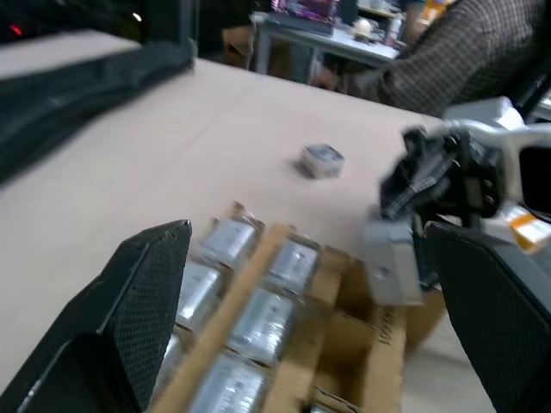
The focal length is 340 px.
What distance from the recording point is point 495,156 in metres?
0.18

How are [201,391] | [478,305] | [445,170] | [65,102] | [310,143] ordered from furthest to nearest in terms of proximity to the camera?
[310,143], [65,102], [445,170], [201,391], [478,305]

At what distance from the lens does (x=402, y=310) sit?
0.21 metres

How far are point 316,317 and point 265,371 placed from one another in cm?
4.8

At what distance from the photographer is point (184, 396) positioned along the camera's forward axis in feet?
0.48

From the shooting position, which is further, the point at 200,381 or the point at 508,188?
the point at 508,188

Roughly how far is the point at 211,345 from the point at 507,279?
5.68 inches

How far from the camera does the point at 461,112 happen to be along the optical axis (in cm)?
24.6

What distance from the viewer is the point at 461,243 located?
0.274 feet

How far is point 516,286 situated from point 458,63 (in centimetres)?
81.6

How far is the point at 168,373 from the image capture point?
0.16m

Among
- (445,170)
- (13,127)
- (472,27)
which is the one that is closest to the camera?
(445,170)

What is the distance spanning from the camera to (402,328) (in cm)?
19.6

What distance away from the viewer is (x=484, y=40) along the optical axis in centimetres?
70.9

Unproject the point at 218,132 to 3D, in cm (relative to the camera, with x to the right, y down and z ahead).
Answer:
(-7.6, -9.7, 43.8)

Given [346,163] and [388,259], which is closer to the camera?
[388,259]

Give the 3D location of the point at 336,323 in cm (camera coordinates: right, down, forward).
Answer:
(3.4, 6.7, 19.5)

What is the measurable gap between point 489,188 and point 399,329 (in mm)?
94

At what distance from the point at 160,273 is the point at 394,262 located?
11.0cm

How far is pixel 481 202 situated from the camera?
0.19 meters

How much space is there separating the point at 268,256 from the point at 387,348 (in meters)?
0.09

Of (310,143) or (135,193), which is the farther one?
(310,143)

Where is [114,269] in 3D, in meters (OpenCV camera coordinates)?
(-0.033, 0.012, 0.068)
